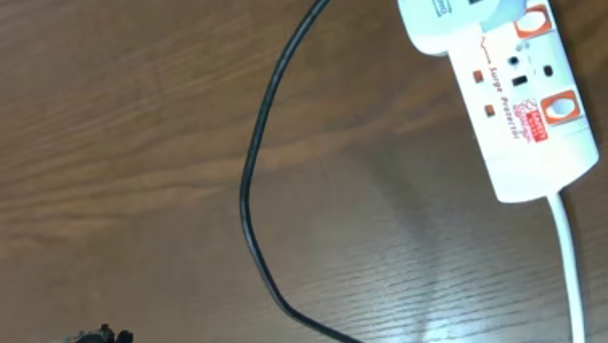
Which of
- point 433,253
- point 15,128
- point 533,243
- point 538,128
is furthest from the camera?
point 15,128

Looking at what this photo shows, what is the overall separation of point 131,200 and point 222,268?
9.9 cm

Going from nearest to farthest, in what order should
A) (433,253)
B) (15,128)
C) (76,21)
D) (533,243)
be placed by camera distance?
(533,243) → (433,253) → (76,21) → (15,128)

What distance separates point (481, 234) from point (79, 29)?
0.362 meters

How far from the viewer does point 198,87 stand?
1.371 ft

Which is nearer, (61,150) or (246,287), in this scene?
(246,287)

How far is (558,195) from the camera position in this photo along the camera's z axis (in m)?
0.322

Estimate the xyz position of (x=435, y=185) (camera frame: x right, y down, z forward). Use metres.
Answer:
(0.091, 0.010, 0.353)

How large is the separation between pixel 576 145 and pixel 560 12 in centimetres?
8.7

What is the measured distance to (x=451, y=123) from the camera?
34.4cm

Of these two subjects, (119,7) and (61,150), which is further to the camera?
(61,150)

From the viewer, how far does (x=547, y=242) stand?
12.93 inches

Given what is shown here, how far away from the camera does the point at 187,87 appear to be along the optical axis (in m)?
0.422

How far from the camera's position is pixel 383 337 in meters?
0.383

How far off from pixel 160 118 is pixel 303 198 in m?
0.137

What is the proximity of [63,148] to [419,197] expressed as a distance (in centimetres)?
31.3

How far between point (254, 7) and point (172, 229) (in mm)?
190

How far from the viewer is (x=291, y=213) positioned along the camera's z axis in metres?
0.399

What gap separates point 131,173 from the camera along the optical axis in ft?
1.487

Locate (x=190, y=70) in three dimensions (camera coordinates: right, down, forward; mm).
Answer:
(-86, -79, 419)

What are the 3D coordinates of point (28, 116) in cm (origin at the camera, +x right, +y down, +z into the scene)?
(-24.1, -4.8, 49.0)

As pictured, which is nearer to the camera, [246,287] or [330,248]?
[330,248]

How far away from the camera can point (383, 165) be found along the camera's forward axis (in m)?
0.366
